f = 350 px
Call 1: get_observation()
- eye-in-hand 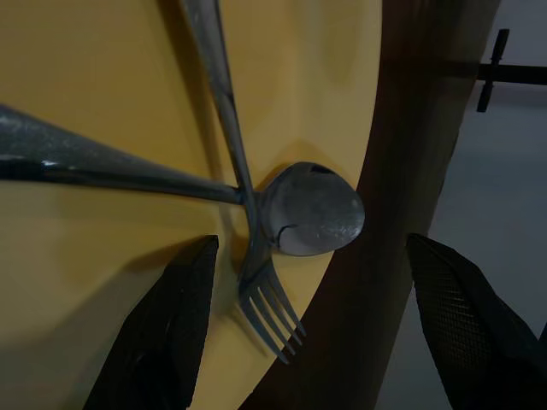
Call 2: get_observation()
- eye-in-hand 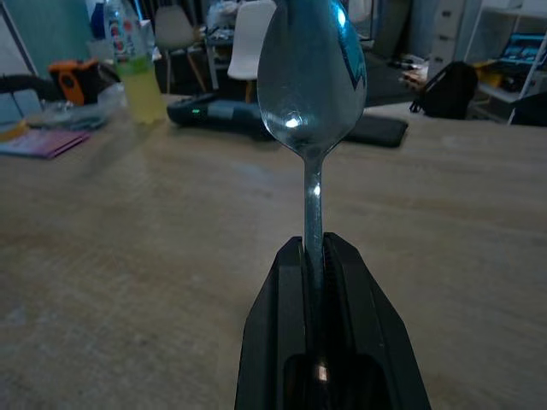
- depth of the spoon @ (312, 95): 117 millimeters
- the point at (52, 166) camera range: 440 millimeters
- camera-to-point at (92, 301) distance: 242 millimeters
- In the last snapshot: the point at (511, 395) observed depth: 170 millimeters
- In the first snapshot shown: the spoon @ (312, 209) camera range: 121 millimeters
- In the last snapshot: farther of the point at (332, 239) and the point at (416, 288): The point at (416, 288)
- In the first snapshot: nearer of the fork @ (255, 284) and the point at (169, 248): The point at (169, 248)
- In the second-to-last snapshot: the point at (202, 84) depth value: 85 millimeters
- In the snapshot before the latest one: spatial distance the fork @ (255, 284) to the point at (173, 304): 51 millimeters
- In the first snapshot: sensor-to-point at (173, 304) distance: 72 millimeters
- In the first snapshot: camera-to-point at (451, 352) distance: 80 millimeters
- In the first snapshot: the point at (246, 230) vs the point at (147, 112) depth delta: 33 millimeters
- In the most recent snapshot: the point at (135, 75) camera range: 496 millimeters
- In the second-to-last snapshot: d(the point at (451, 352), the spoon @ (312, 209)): 59 millimeters
